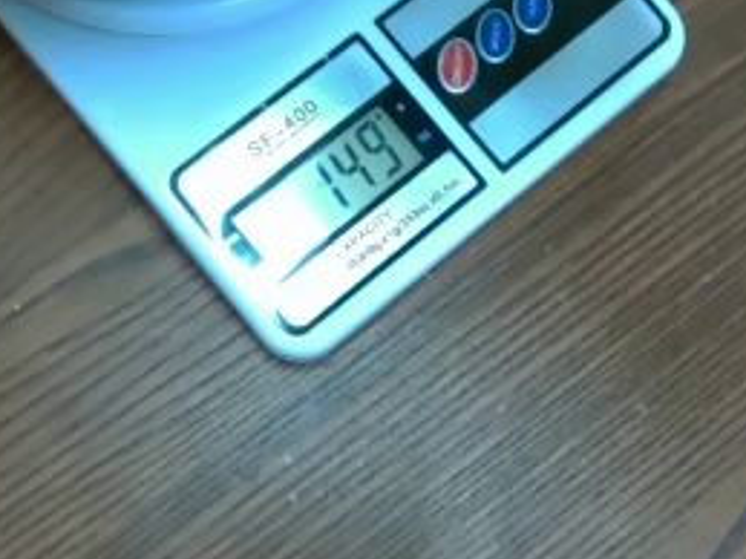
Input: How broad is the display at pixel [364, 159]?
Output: My estimate is 2.1 centimetres.
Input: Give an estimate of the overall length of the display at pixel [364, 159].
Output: That's around 5.2 centimetres.
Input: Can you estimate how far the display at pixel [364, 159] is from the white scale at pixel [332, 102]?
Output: Roughly 1.8 centimetres.
